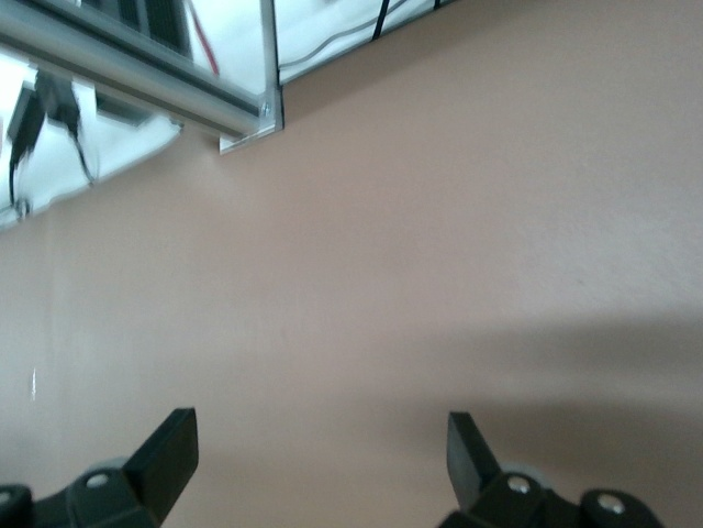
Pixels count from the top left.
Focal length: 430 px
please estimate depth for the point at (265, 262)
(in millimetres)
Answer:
407 mm
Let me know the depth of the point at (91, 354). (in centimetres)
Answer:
57.8 cm
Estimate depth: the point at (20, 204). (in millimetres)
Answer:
734 mm
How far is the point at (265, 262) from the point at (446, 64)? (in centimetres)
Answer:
23.2 cm
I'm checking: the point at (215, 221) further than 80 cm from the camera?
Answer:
no
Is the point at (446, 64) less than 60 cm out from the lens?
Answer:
yes
